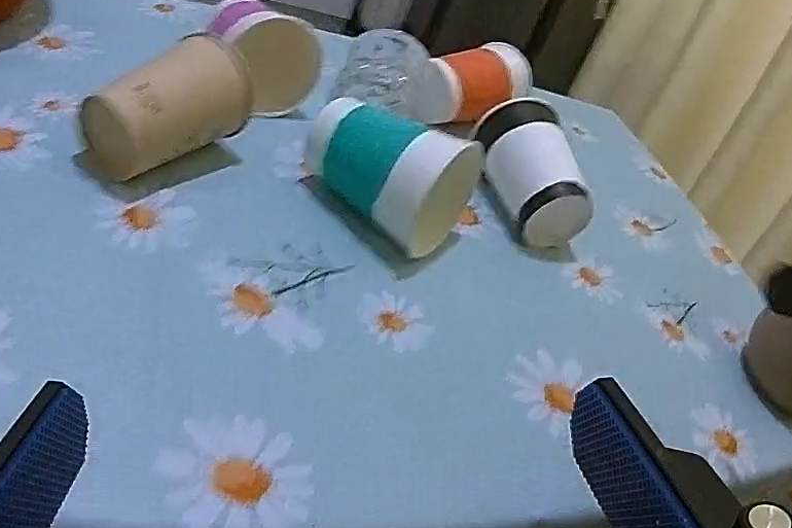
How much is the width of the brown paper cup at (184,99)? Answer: 0.055 metres
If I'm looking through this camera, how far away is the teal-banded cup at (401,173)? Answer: 0.349 metres
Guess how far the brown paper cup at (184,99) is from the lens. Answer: 0.340 metres
